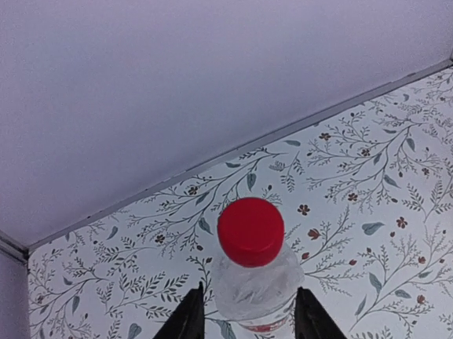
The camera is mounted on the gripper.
I'm about to grab the red cap. How wide is it? I'd estimate 0.029 meters.
